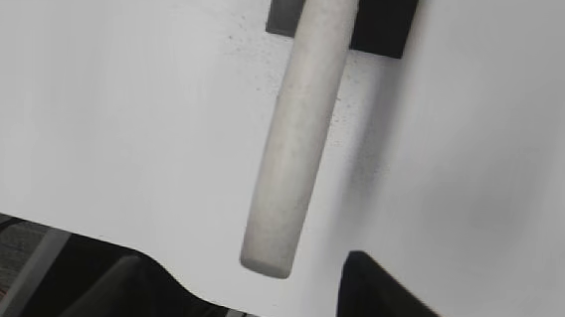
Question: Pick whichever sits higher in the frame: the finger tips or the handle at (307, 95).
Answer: the handle at (307, 95)

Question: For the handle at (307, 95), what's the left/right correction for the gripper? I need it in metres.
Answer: right: 0.021 metres

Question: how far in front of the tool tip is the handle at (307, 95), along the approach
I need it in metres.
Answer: approximately 0.046 metres

